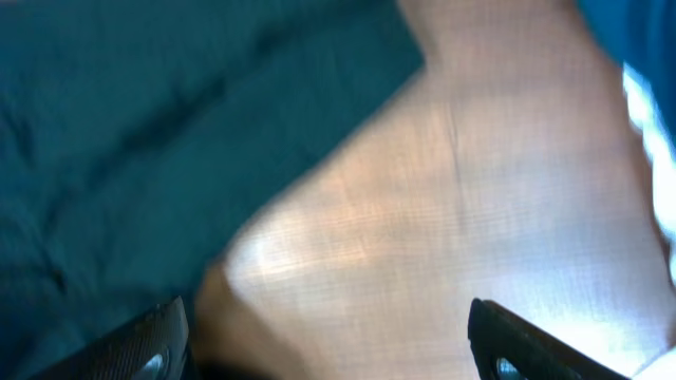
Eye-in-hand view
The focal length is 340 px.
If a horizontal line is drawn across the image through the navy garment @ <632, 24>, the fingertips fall below it.
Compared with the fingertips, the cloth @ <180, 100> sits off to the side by 12 cm left.
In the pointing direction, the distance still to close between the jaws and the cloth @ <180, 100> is 19 cm.
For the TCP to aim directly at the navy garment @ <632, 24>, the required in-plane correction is 18 cm right and 8 cm up.
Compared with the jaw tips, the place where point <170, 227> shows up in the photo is higher.
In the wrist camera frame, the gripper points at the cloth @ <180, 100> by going up.
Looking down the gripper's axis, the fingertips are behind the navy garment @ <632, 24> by 16 cm.
